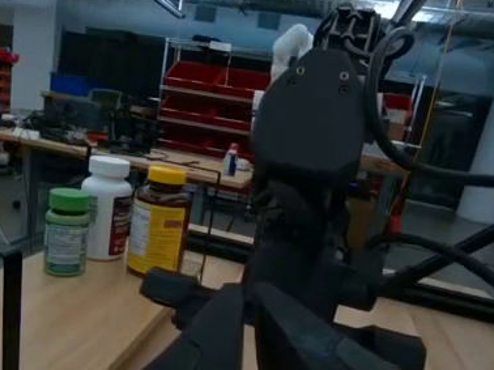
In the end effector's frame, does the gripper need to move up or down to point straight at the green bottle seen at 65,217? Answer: down
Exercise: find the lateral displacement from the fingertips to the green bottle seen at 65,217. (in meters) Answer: left: 0.178
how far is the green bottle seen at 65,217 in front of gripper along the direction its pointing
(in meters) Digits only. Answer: 0.350
